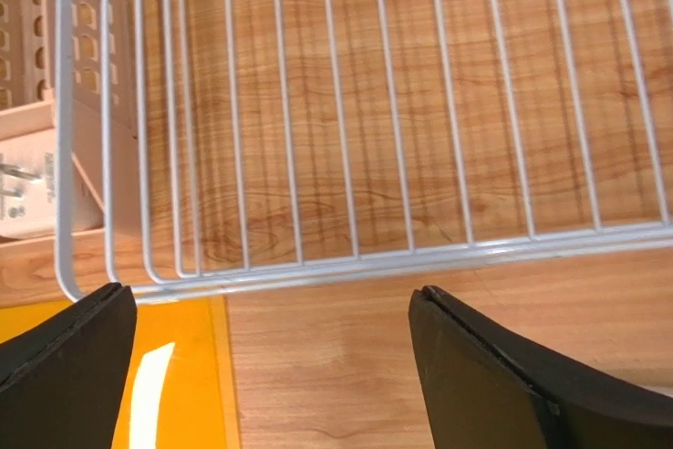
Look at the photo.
Only counting the approach direction, the white plug at (24,159) is forward of the fingertip plane by 16.0 centimetres.
The lateral correction needed for the dish rack at (457,84) is to the right.
Looking down the gripper's axis, the fingertips are behind the dish rack at (457,84) by 19.3 centimetres.
From the hand's current position, the white plug at (24,159) is to the left.
